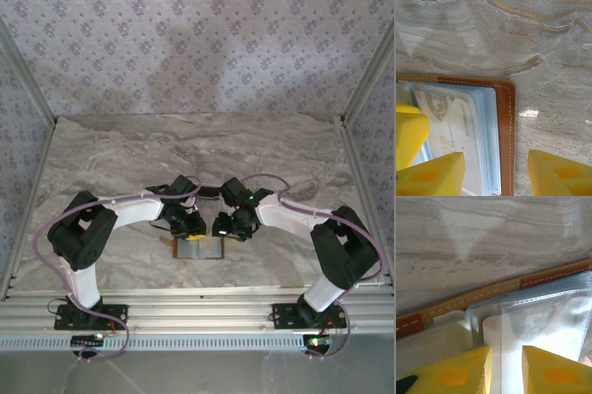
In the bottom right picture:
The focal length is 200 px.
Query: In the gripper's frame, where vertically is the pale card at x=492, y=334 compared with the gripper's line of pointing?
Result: up 0.014 meters
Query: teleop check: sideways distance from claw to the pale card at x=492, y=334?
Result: left 0.006 meters
